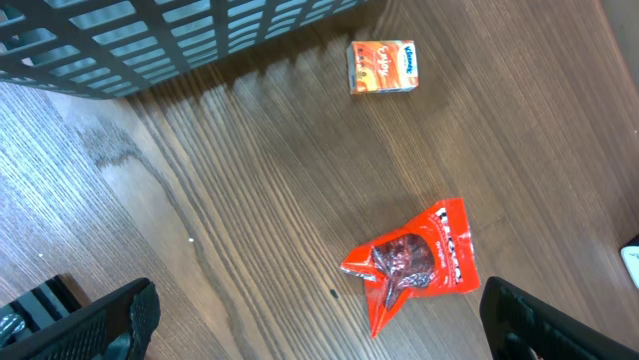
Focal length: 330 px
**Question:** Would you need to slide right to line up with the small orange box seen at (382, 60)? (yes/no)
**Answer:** Yes

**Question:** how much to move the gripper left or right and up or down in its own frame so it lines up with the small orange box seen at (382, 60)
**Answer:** 67 mm to the right; 35 mm up

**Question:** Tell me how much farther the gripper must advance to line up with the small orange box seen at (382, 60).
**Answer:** 297 mm

